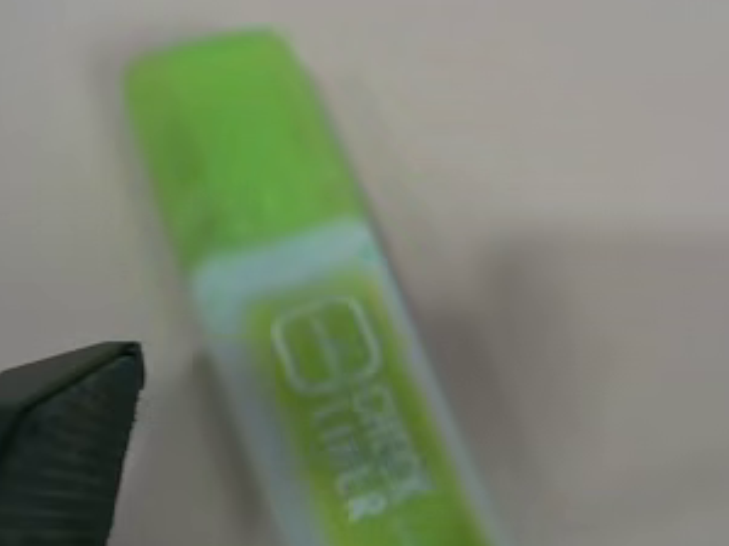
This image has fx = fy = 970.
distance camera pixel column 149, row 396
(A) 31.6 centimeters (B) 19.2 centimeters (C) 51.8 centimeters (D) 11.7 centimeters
(D)
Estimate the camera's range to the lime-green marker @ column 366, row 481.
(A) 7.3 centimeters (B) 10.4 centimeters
(B)
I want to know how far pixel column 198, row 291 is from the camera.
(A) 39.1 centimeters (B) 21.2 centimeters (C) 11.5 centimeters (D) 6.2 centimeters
(C)
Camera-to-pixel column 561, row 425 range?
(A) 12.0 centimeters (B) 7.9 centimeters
(A)
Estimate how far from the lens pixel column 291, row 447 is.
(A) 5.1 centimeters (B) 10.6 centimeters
(B)
